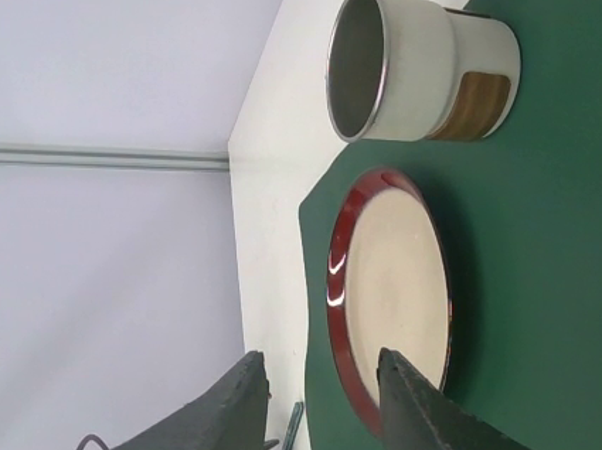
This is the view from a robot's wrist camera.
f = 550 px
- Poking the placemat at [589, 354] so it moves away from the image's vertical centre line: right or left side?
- Left
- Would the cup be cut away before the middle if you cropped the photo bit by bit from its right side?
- Yes
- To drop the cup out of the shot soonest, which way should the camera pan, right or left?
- Left
